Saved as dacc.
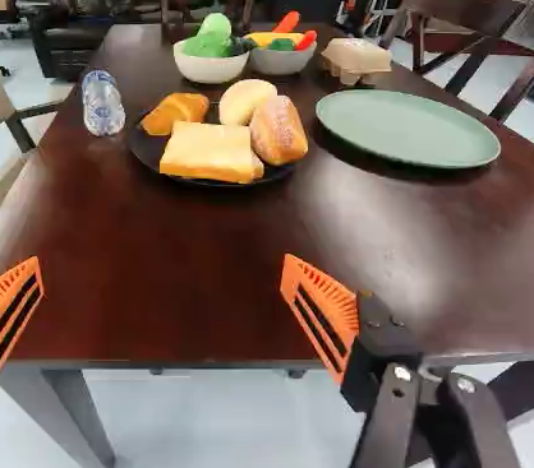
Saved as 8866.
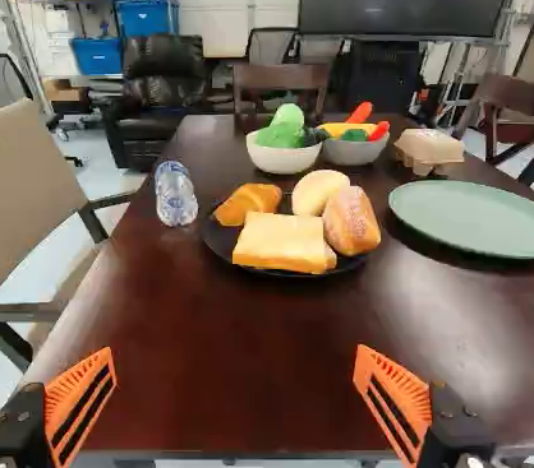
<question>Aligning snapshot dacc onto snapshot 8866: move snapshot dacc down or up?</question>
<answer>Down.</answer>
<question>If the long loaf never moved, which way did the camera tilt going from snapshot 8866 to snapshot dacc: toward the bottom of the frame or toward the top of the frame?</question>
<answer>Toward the bottom of the frame.</answer>
